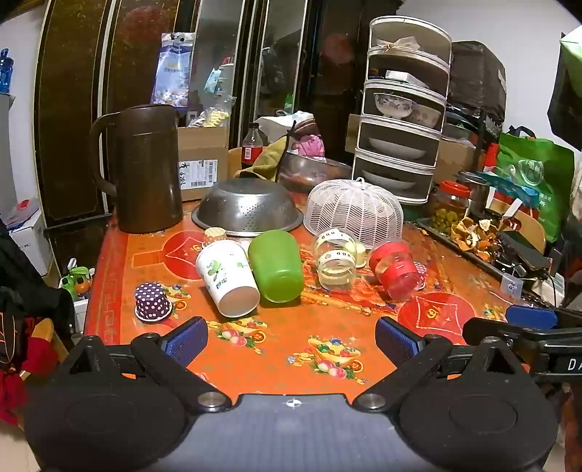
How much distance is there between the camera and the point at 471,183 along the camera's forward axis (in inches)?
22.35

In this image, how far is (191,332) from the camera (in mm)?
117

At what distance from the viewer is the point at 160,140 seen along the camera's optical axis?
0.44 meters

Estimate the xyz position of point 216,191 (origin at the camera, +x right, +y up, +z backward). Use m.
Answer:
(-0.155, 0.137, -0.541)

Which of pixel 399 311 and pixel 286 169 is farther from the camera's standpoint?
pixel 286 169

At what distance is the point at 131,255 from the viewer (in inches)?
16.14

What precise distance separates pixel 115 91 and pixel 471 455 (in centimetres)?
118.3

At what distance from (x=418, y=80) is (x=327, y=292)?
553 millimetres

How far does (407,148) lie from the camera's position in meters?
0.61

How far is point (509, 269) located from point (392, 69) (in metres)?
0.54

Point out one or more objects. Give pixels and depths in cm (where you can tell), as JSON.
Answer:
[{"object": "upturned metal colander", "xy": [247, 207], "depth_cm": 51.7}, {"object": "white band", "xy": [337, 256]}, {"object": "brown jug", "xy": [144, 167], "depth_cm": 43.7}, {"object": "white paper cup", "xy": [227, 278], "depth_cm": 29.1}, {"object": "small purple dotted cup", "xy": [153, 301], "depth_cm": 28.0}, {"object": "green cup", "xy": [276, 265], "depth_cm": 32.5}]

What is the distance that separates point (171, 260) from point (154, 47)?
924 mm

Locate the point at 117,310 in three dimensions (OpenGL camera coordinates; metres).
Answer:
(-0.223, -0.069, -0.294)

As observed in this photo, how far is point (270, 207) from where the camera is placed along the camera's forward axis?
1.755 feet

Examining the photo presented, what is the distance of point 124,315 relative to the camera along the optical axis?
11.35 inches

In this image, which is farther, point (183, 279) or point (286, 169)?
point (286, 169)

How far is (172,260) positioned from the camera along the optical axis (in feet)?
1.35

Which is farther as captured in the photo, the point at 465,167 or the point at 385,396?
the point at 465,167
